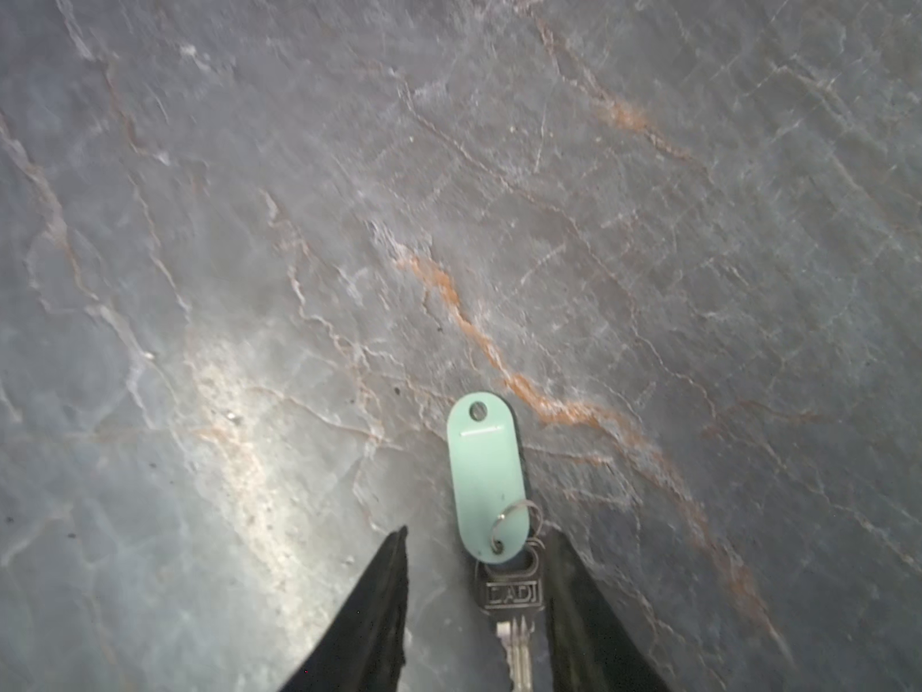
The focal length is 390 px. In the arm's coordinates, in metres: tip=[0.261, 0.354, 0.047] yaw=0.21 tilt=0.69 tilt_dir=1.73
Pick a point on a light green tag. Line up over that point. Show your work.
Light green tag: pixel (486, 469)
Going straight down, the gripper lands at: (467, 526)
Offset right in the image: about 0.006 m
Offset up in the image: about 0.016 m
Image right, in the arm's axes = (cos(yaw), sin(yaw)) = (cos(0.21), sin(0.21)) = (0.978, 0.208)
Image up, in the arm's axes = (-sin(yaw), cos(yaw)) = (-0.208, 0.978)
Move = offset right * image right + offset up * image up = 0.006 * (0.978, 0.208) + 0.016 * (-0.208, 0.978) = (0.003, 0.017) m
New position = tip + move = (0.261, 0.354) + (0.003, 0.017) = (0.264, 0.371) m
Distance to move = sqrt(0.003^2 + 0.017^2) = 0.017 m
Lined up before moving (within 0.02 m)? 0.017 < 0.02, so yes
